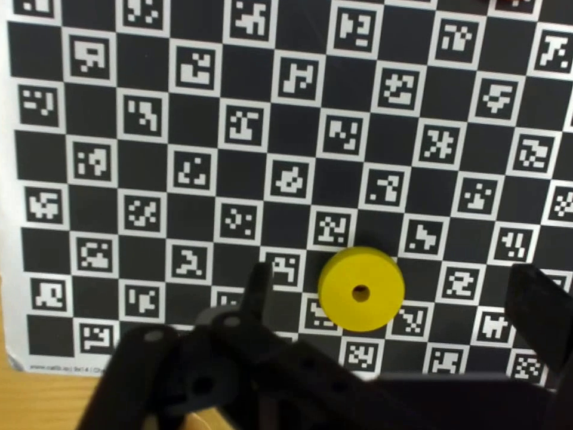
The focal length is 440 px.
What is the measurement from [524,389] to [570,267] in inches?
4.94

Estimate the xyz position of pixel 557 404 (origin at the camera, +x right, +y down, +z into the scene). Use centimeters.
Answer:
(4.8, 3.4, 7.5)

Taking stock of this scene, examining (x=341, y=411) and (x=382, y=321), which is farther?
(x=382, y=321)

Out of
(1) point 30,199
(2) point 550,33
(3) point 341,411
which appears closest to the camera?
(3) point 341,411

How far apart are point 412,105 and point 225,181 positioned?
0.082 metres

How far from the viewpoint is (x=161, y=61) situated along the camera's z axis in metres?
0.172

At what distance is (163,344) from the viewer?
10.5cm

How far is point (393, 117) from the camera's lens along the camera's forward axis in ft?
0.574

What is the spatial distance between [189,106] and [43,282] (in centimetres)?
10.0

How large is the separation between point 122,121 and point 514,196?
16.5 centimetres

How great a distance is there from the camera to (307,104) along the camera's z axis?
0.175m

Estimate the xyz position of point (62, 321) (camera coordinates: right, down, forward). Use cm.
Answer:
(-9.9, 4.7, 20.0)

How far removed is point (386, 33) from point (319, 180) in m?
0.063

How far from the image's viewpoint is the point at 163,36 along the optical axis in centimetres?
17.0

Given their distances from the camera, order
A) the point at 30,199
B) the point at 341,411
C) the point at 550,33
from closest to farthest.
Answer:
1. the point at 341,411
2. the point at 550,33
3. the point at 30,199

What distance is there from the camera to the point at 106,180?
184 mm

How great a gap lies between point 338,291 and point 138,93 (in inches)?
4.46

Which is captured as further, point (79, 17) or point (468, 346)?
point (468, 346)

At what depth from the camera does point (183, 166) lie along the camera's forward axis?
7.15 inches

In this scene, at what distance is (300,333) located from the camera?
0.199m

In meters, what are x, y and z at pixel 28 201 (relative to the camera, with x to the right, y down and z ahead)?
(-0.106, -0.006, 0.187)

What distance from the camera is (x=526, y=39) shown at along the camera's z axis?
167mm

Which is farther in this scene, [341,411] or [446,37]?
[446,37]
